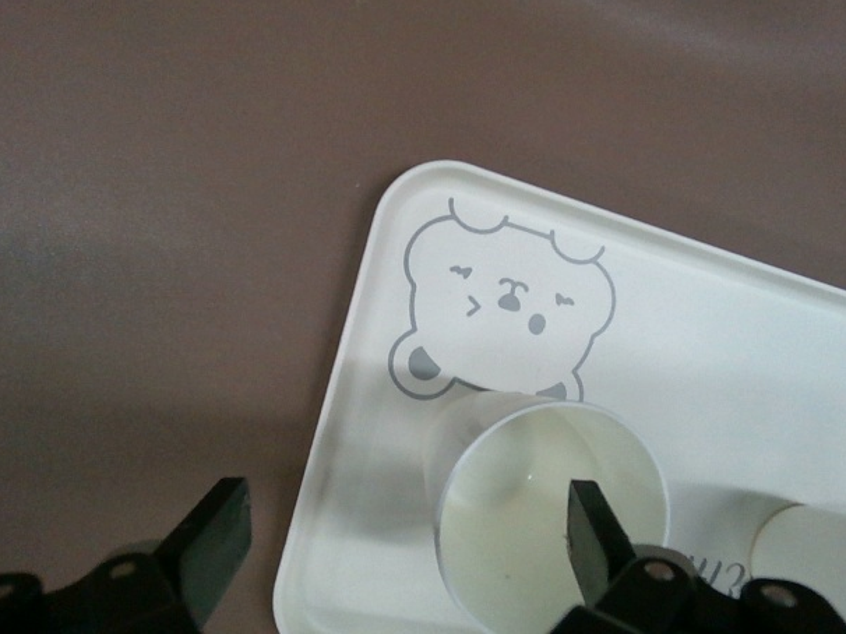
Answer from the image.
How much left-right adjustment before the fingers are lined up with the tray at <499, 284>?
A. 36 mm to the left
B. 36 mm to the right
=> B. 36 mm to the right
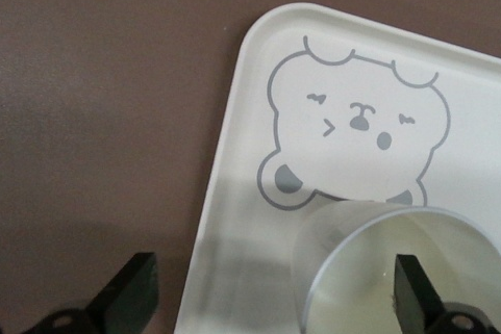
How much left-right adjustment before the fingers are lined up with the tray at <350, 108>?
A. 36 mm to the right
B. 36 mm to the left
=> A. 36 mm to the right
